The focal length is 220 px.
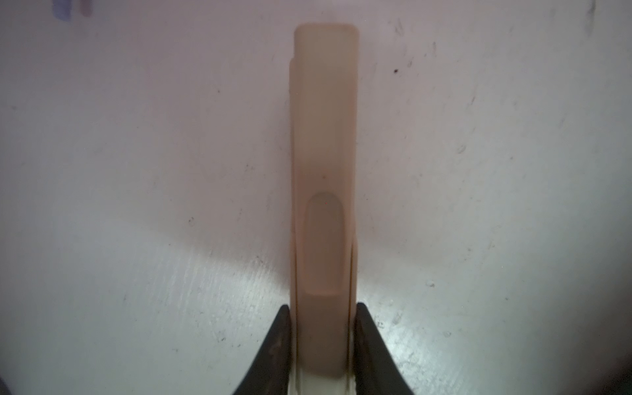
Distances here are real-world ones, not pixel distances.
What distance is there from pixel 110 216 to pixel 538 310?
22.5 cm

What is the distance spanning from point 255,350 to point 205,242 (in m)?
0.062

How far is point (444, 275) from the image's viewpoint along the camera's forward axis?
0.113 meters

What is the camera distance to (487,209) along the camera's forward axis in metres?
0.109

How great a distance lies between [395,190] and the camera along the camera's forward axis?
108 millimetres

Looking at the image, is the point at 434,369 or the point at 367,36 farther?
the point at 434,369

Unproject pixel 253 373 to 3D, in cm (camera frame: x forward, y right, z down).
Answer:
(6.1, -1.7, 4.6)

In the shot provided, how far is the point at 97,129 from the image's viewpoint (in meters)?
0.106

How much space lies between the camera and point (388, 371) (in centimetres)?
6.1

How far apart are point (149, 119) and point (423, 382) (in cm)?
19.1

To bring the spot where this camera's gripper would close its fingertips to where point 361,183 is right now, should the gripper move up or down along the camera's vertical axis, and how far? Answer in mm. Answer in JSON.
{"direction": "up", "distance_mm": 56}

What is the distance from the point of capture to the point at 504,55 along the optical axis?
0.101 meters

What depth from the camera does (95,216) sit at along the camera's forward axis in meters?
0.110

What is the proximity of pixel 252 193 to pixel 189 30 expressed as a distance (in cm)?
7.5

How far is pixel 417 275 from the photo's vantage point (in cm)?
11.4

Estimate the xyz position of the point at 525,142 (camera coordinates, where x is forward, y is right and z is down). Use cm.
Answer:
(10.5, 10.0, -2.3)

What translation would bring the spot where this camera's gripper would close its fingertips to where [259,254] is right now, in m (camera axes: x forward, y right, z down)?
(0.018, -0.029, -0.022)

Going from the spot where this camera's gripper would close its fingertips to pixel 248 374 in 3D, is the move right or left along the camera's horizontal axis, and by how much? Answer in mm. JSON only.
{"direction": "left", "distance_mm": 19}

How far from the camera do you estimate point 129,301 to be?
0.116m

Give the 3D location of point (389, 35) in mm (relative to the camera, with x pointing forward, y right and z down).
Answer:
(100, 33, -68)

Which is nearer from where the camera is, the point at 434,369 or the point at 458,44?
the point at 458,44

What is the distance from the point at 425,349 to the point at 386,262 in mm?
51

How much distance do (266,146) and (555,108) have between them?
0.137 m

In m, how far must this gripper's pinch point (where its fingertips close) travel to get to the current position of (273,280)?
0.031
